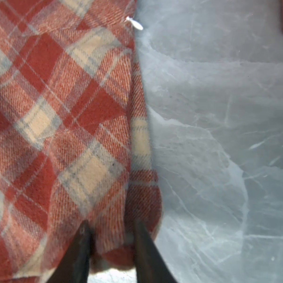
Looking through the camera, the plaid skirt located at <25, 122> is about 13.6 centimetres away.
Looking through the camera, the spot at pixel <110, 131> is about 12.8 centimetres away.
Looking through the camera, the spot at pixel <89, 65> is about 13.6 centimetres away.
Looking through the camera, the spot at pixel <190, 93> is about 14.9 centimetres away.
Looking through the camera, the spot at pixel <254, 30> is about 15.2 centimetres away.
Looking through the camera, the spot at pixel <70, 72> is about 13.7 centimetres away.
